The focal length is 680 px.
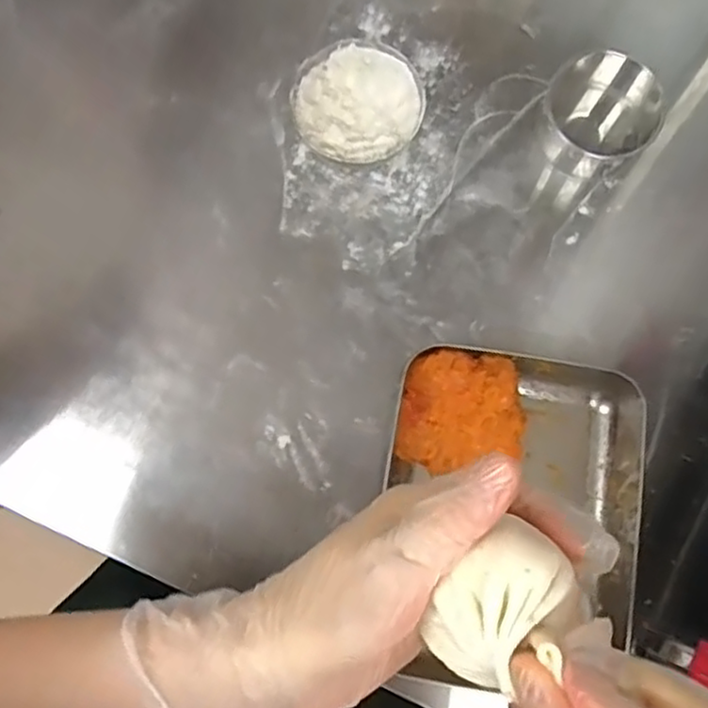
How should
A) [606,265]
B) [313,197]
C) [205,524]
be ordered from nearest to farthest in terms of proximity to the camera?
[205,524], [313,197], [606,265]

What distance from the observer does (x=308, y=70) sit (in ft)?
1.903

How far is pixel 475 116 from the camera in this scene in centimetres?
61.9

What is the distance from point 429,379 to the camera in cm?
54.8

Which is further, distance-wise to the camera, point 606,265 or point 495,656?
point 606,265

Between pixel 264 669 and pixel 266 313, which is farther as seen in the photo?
pixel 266 313

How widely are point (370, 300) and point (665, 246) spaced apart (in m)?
0.527

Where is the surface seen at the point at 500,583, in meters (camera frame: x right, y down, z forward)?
(0.050, 0.078, 0.230)

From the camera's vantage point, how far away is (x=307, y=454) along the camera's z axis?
569 mm

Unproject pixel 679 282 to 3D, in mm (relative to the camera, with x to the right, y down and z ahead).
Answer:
(452, -99, 941)

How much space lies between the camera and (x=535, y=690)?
0.218 m

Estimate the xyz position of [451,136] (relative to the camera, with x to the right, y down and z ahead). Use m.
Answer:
(0.089, -0.198, 0.617)

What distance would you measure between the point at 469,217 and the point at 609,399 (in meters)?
0.198

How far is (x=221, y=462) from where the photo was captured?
567mm

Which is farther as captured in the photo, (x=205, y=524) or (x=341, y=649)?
(x=205, y=524)

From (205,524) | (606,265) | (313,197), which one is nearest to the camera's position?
(205,524)

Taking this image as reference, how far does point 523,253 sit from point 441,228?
7.6 cm

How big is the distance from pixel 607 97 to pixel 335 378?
1.157 feet

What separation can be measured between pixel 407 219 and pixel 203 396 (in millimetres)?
236

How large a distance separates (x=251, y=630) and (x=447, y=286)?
407 millimetres

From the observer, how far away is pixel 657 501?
82.7 cm

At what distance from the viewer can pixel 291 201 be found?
60.5cm

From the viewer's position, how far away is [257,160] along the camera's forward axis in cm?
60.7
